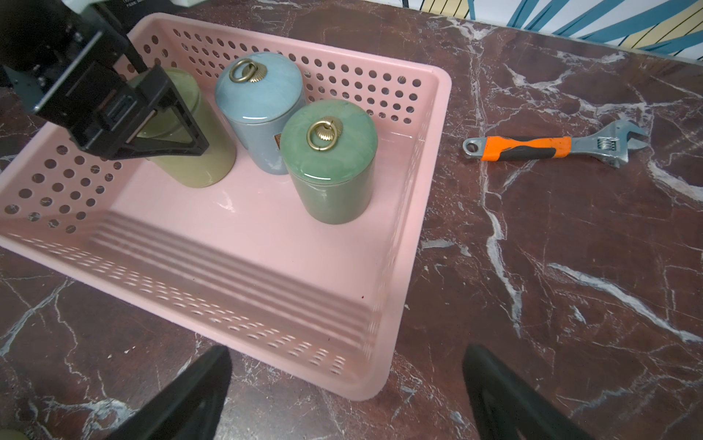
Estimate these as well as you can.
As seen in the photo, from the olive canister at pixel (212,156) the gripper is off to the right.
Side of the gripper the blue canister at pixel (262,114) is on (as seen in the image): left
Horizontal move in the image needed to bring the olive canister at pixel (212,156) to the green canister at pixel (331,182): right.
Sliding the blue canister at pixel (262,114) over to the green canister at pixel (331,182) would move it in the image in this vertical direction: down.
